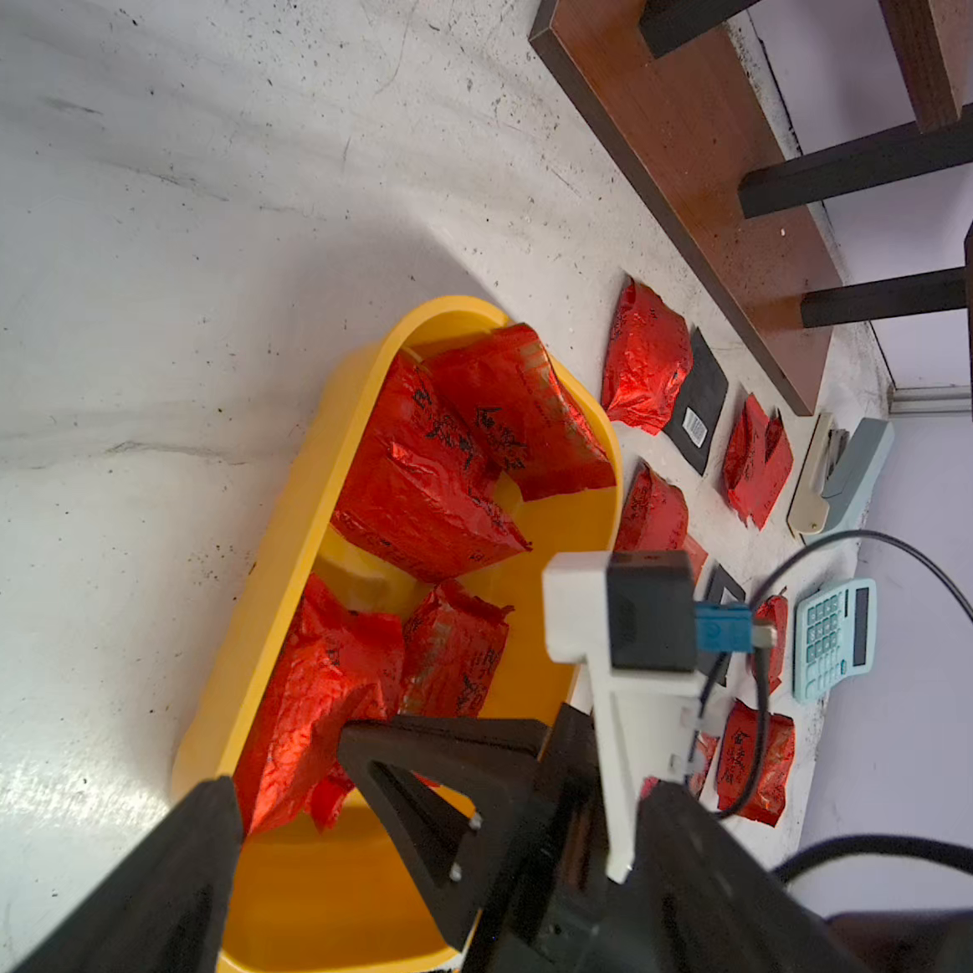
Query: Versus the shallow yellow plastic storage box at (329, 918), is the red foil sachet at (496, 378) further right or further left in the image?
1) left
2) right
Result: 2
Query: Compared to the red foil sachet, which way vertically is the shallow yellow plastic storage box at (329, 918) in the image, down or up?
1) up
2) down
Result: 2
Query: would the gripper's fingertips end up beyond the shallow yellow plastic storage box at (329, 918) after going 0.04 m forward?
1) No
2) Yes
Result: 1
